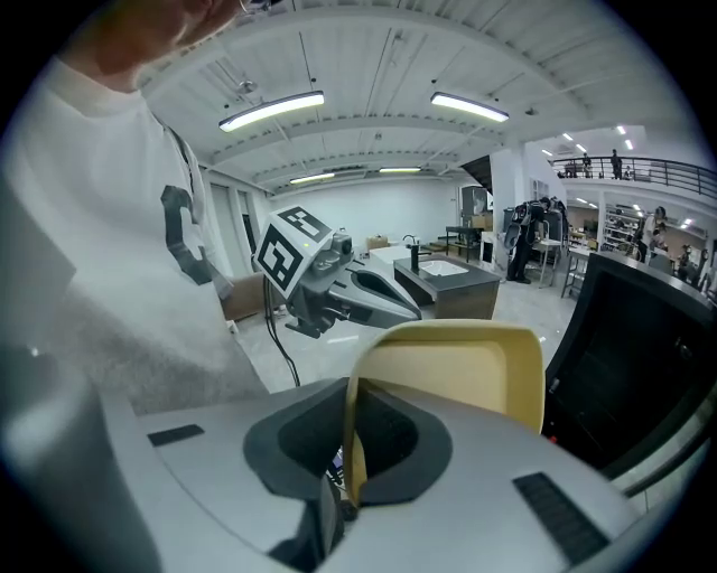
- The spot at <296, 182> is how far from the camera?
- 4.09 metres
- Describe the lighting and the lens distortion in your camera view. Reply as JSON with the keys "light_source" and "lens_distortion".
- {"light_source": "bright ceiling strip lights", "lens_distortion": "strong fisheye with dark corners"}
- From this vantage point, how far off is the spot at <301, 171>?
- 3.39 metres
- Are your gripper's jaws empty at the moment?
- No, they are gripping the edge of a yellow container.
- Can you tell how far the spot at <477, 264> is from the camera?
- 3.28 metres
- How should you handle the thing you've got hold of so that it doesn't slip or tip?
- Keep a firm but gentle grip on its wall and move it slowly, holding it steady so it doesn't twist in your jaws.
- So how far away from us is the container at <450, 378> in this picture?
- 0.12 metres
